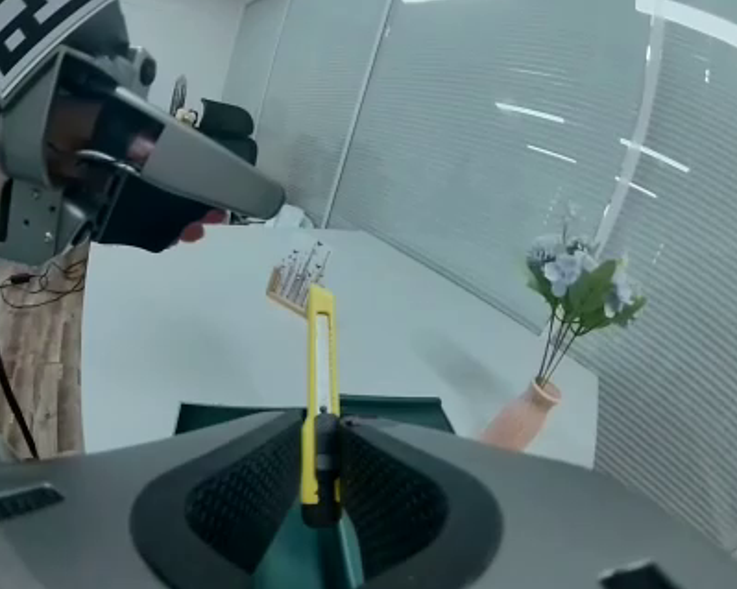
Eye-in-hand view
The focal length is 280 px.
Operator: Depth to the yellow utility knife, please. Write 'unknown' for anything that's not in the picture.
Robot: It's 5.0 inches away.
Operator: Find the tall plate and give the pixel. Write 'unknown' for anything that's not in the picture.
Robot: unknown
